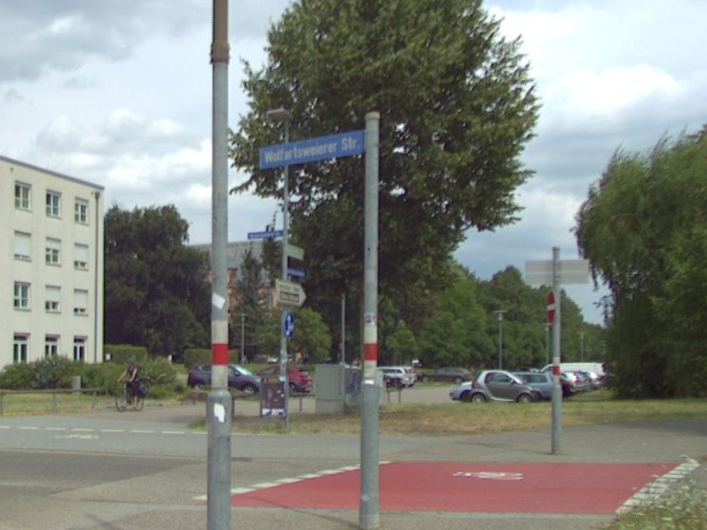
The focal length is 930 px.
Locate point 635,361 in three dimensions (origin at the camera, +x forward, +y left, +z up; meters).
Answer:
(45.35, -12.06, -4.30)

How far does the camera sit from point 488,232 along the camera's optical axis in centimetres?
2368

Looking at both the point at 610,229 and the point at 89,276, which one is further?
the point at 89,276

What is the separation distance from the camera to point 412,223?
23.9m

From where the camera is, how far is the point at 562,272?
17301 mm

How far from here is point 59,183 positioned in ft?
173

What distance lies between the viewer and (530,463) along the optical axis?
52.1 feet

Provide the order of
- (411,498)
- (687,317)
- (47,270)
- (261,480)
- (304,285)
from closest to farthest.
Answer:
(411,498), (261,480), (304,285), (687,317), (47,270)

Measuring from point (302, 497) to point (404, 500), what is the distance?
1.10 m

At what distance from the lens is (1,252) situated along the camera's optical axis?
47182 millimetres

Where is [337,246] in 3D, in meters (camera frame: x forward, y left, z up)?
(23.09, 0.44, 0.42)

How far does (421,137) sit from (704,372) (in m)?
23.9

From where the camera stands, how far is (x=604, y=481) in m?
13.3

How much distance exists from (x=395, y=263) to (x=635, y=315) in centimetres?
2212

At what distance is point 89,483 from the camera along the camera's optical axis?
35.7ft

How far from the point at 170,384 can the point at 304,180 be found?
22.1 metres

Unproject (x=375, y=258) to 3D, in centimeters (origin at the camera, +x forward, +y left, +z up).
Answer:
(2447, -48, 15)

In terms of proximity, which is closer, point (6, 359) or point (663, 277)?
point (663, 277)

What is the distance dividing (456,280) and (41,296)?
3345cm

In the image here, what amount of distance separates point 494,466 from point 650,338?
103 ft

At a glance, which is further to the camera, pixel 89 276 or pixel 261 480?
pixel 89 276

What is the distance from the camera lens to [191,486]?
1092 centimetres

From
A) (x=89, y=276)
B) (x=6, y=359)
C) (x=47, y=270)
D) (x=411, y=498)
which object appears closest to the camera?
(x=411, y=498)
